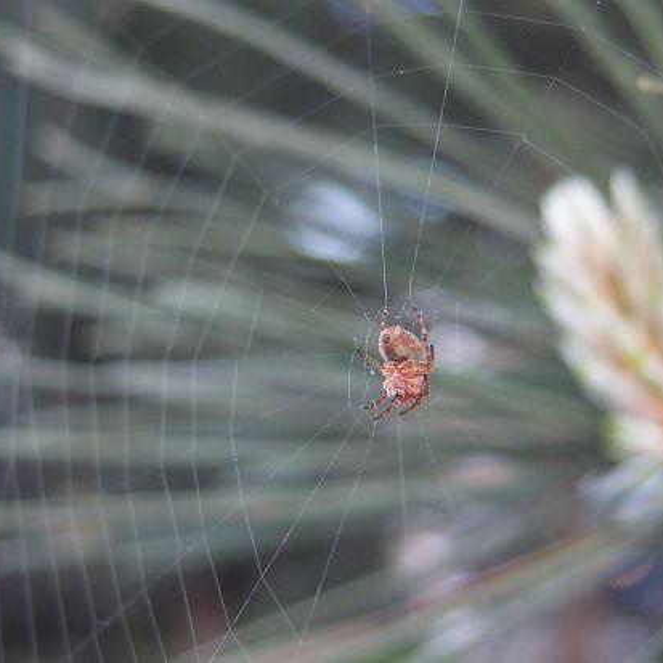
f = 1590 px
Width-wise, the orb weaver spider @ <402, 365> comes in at 0.008 metres.
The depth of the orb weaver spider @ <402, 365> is 0.181 metres.
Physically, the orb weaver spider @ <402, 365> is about 0.012 metres in length.
